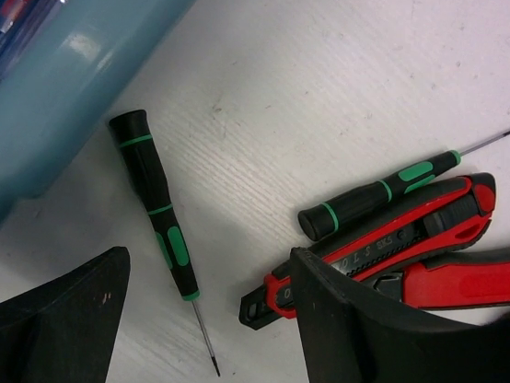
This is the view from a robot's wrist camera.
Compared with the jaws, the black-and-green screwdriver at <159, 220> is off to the left.
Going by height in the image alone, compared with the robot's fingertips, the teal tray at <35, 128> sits higher.
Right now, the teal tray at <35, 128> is 8 cm from the gripper tips.
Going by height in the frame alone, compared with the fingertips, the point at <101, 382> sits lower.
